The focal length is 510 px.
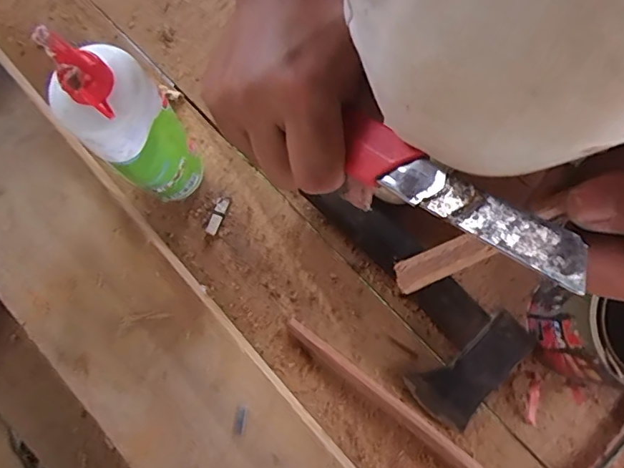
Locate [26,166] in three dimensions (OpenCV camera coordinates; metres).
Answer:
(-0.245, -0.058, 0.445)

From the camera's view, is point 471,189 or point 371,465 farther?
point 371,465

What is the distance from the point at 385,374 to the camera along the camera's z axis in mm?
479

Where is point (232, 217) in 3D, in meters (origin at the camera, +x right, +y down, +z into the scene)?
(-0.079, -0.016, 0.513)

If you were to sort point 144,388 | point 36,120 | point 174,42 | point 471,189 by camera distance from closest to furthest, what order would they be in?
point 471,189, point 144,388, point 36,120, point 174,42

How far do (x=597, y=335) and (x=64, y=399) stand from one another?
0.46 metres

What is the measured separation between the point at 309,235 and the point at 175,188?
0.14 metres

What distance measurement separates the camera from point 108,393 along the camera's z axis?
0.40 m

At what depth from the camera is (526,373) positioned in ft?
1.59

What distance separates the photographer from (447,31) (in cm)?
15.2

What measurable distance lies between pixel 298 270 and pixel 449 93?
1.169 ft

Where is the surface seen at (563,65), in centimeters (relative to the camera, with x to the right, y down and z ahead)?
(6.8, -4.5, 13.6)

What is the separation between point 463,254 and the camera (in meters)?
0.19

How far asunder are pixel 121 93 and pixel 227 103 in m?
0.14

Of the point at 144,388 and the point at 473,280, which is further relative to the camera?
the point at 473,280

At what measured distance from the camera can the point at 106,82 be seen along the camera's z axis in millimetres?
334

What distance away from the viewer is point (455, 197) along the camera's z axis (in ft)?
0.67

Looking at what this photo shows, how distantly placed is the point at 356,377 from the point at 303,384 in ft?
0.17

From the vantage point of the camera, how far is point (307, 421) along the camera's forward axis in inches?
16.08

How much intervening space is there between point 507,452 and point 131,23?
22.74 inches

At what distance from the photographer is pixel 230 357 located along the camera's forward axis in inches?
16.13

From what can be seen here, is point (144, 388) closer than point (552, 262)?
No

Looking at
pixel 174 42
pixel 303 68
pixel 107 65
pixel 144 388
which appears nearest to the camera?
pixel 303 68
